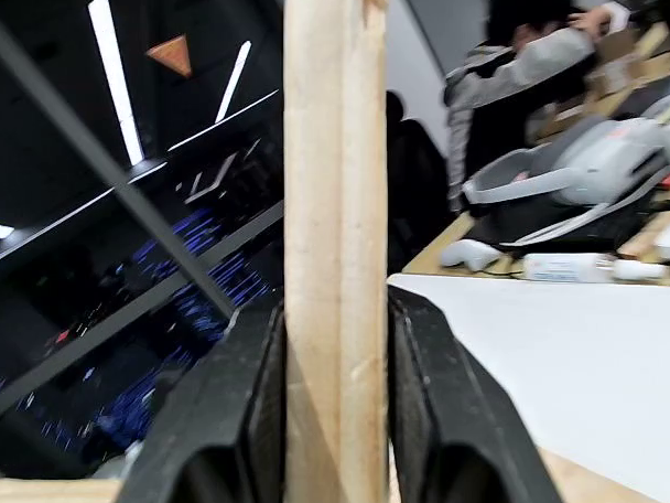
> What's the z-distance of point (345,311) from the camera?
Point (345,311) sits about 6.9 centimeters away.
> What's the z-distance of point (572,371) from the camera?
Point (572,371) sits about 31.6 centimeters away.
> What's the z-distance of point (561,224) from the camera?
Point (561,224) sits about 48.8 centimeters away.
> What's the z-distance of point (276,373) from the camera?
Point (276,373) sits about 6.5 centimeters away.
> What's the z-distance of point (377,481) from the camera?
Point (377,481) sits about 6.7 centimeters away.
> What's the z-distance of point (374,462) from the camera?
Point (374,462) sits about 6.7 centimeters away.
